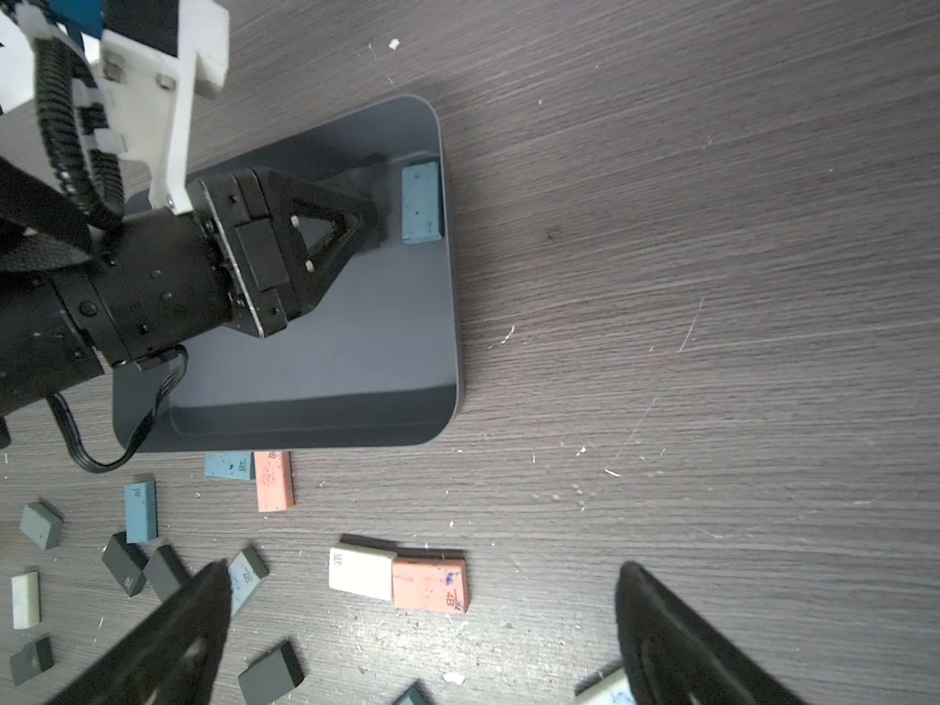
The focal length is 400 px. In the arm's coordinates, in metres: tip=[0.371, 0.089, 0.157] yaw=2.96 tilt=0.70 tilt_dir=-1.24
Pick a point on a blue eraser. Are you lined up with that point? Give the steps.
Blue eraser: pixel (421, 204)
Going straight down, the gripper lands at: (532, 482)
Error right in the image ≈ -0.060 m
Error up in the image ≈ 0.158 m
Image right, in the arm's axes = (cos(yaw), sin(yaw)) = (cos(2.96), sin(2.96)) = (-0.984, 0.181)
Image up, in the arm's axes = (-sin(yaw), cos(yaw)) = (-0.181, -0.984)
Move = error right * image right + error up * image up = -0.060 * (-0.984, 0.181) + 0.158 * (-0.181, -0.984) = (0.030, -0.166) m
Goal = tip + move = (0.371, 0.089) + (0.030, -0.166) = (0.401, -0.077) m
Length of the move = sqrt(0.030^2 + (-0.166)^2) = 0.169 m
Lined up (within 0.02 m)? 0.169 >= 0.02, so no
